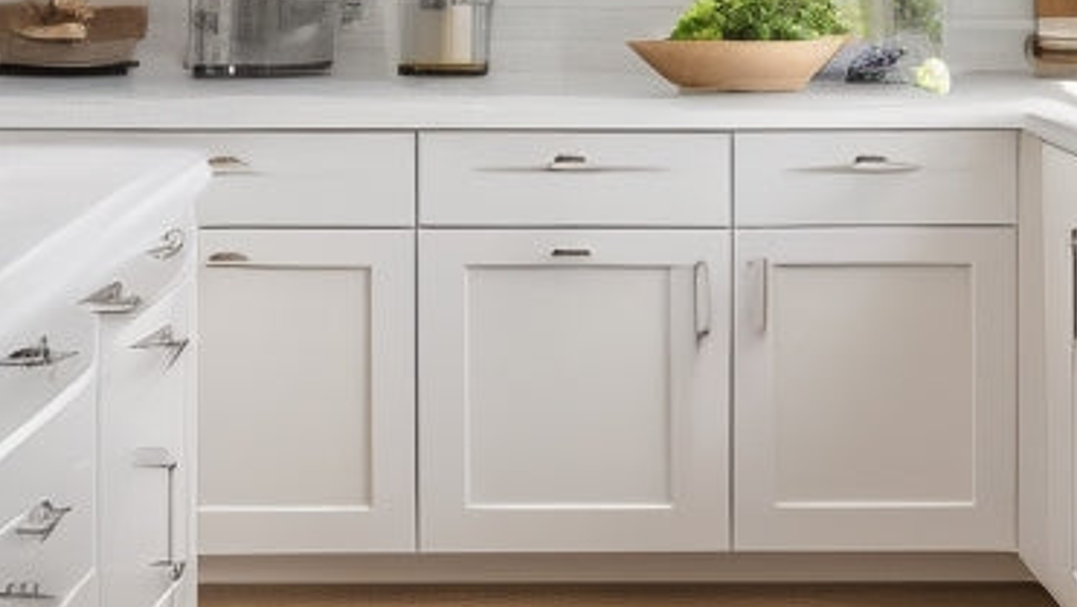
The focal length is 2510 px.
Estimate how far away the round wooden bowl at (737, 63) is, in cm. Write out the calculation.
Endpoints: (630, 46), (843, 45)
Real size ≈ 38.0 cm
Apparent size = √((843 − 630)² + (46 − 45)²) = 213 px
Depth = focal length × real size ÷ apparent size = 2510 × 38.0 ÷ 213 = 447.8 cm
